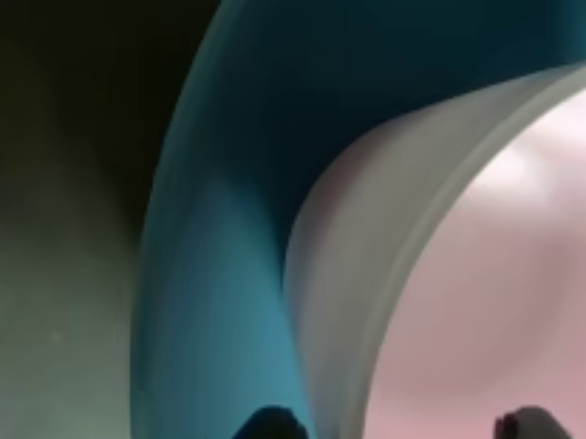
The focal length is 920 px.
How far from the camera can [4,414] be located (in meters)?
0.161

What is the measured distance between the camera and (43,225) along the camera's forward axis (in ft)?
0.516

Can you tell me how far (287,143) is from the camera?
0.139 m

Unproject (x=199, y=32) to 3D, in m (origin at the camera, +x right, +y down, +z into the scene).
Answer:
(-0.016, -0.032, 0.158)

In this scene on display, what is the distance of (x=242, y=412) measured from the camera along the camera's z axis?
13.5 centimetres

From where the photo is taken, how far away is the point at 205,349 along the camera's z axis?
0.124 metres

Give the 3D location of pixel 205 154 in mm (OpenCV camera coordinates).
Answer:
(-10, -8, 114)

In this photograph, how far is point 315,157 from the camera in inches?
5.65

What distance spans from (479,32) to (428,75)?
0.040 feet

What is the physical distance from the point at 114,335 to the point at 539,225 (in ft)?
0.242

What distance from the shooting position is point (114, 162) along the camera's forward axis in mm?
158

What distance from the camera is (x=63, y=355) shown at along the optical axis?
0.161 meters

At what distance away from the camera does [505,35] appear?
6.09 inches

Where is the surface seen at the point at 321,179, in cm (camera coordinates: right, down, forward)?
(0.5, -0.6, 14.4)
